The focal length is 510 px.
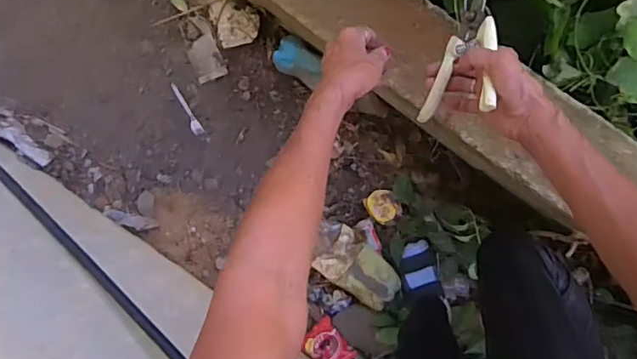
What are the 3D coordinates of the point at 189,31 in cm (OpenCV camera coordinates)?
(-29.0, -33.4, 114.8)

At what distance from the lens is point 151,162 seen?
1210mm

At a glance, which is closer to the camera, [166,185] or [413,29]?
[413,29]

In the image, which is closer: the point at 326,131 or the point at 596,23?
the point at 326,131

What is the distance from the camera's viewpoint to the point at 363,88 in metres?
0.481

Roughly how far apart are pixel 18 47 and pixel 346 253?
2.955 feet

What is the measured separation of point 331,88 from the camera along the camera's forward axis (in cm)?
45.5

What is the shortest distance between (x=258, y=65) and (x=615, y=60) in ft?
2.366

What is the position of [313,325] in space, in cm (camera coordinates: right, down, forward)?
(-1.1, 34.1, 121.3)

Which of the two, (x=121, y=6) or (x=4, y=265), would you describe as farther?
(x=121, y=6)

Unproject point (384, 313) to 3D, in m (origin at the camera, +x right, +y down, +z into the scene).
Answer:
(0.152, 0.310, 1.205)

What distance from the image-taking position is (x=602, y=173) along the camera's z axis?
40.9cm

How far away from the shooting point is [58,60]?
117.5 centimetres

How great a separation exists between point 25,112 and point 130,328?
0.650 m

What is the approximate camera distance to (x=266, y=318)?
1.004 ft

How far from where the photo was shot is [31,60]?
117.9cm

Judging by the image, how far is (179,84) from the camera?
117.7cm

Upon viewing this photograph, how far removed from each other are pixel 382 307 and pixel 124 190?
66.1cm

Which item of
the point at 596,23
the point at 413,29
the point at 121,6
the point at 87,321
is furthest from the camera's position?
the point at 121,6

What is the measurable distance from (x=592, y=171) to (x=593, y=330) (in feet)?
1.439

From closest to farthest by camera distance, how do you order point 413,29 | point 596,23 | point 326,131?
point 326,131 → point 413,29 → point 596,23

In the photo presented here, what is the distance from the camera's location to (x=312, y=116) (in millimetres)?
432

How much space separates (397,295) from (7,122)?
999 millimetres
